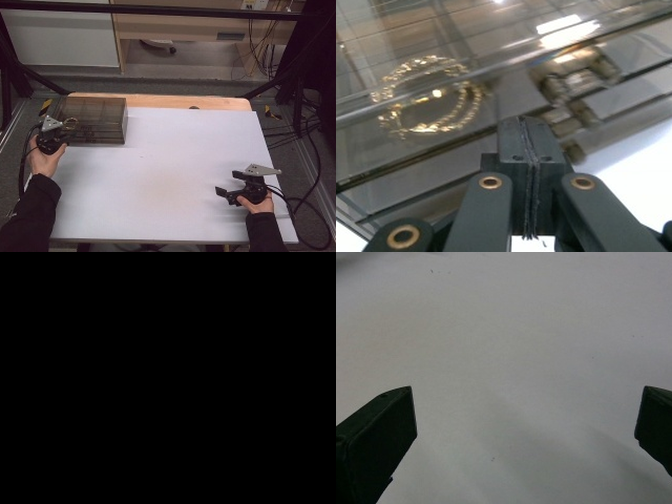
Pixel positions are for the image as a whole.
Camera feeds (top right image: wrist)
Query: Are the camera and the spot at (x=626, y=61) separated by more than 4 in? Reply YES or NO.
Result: YES
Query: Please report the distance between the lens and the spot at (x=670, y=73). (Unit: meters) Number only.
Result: 0.160
